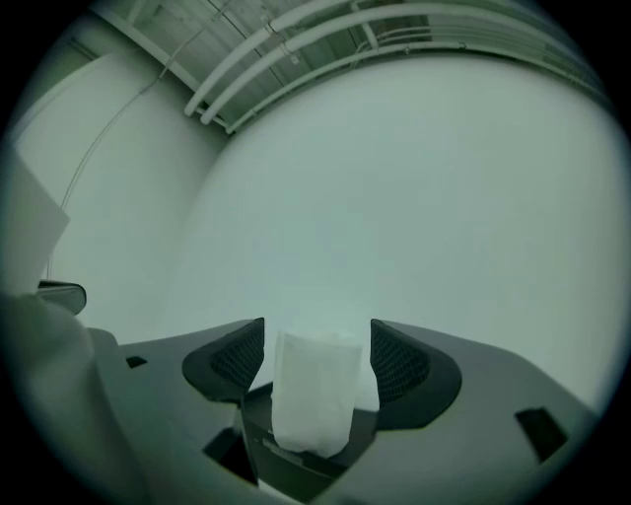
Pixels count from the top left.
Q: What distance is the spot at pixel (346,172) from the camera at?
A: About 307 millimetres
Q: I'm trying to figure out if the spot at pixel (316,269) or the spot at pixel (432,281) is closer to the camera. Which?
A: The spot at pixel (432,281)
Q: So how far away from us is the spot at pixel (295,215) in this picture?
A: About 330 millimetres
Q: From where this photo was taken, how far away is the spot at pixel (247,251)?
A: About 370 millimetres
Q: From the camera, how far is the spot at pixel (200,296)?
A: About 421 millimetres
